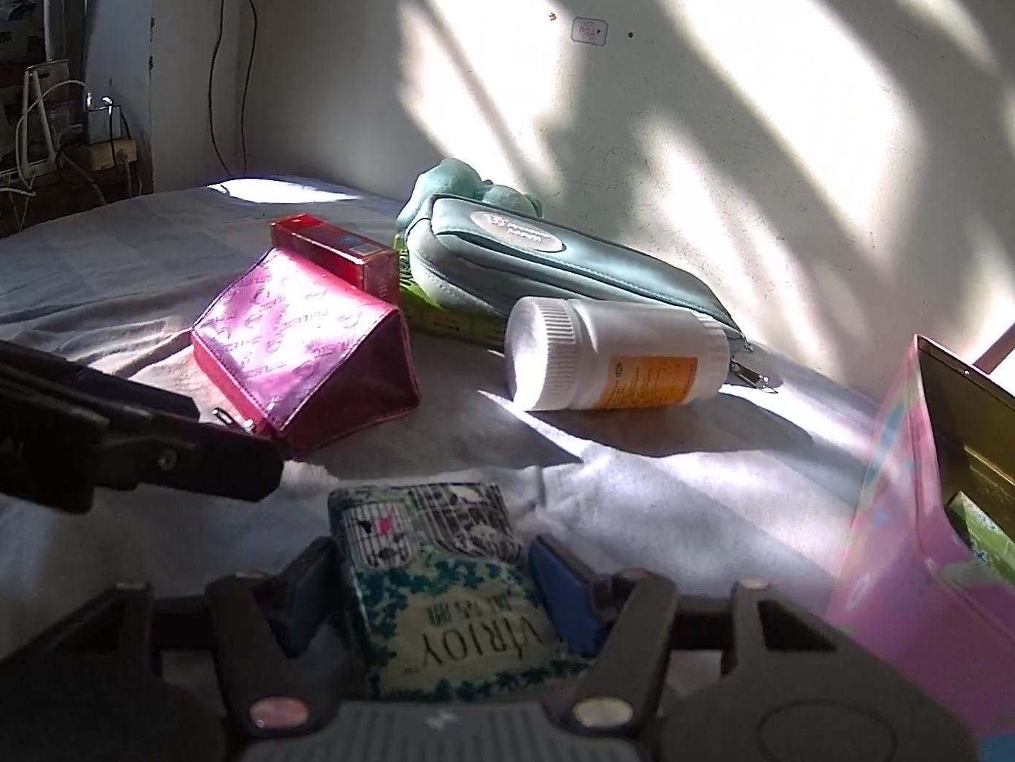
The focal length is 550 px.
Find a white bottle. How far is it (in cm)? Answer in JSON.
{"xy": [580, 353], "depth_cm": 22.1}
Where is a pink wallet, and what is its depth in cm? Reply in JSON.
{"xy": [310, 357], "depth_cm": 20.8}
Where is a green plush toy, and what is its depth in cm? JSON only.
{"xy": [453, 177], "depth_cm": 41.8}
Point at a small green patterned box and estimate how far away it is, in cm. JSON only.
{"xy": [449, 618], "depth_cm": 11.1}
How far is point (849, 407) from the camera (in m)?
0.313
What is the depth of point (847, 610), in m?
0.132
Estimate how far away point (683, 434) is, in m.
0.248
